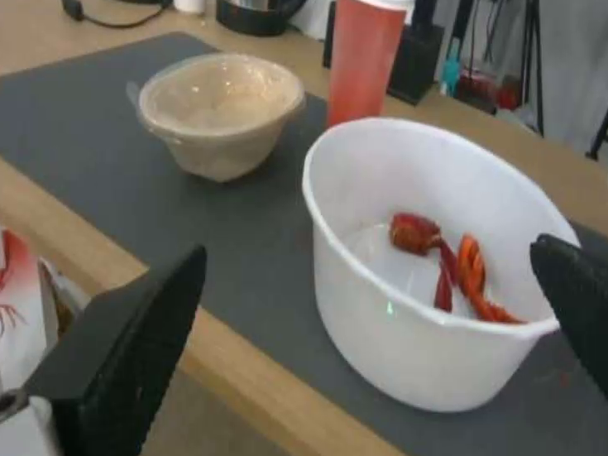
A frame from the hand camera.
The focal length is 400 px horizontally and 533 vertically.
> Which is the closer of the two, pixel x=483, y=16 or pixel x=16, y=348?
It's pixel x=16, y=348.
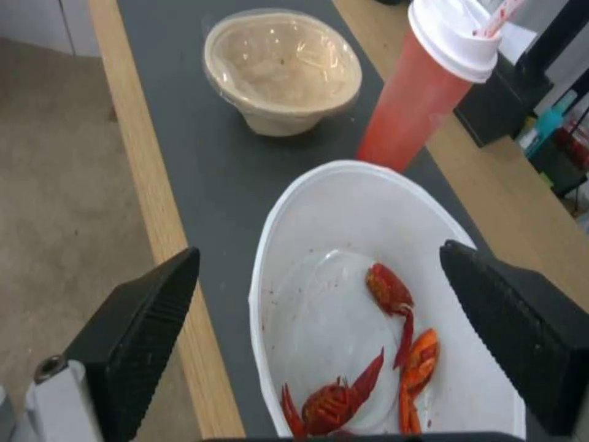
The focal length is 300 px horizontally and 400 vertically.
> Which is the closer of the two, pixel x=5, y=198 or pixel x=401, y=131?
It's pixel x=401, y=131.
